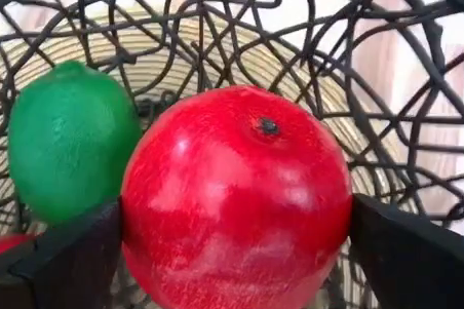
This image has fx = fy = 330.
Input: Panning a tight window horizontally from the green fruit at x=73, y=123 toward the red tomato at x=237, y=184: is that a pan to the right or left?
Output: right
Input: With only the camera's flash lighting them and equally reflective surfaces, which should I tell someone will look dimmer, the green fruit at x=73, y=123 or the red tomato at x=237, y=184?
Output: the green fruit
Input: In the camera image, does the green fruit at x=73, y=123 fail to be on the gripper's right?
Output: yes
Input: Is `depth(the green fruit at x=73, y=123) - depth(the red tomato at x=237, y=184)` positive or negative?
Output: positive
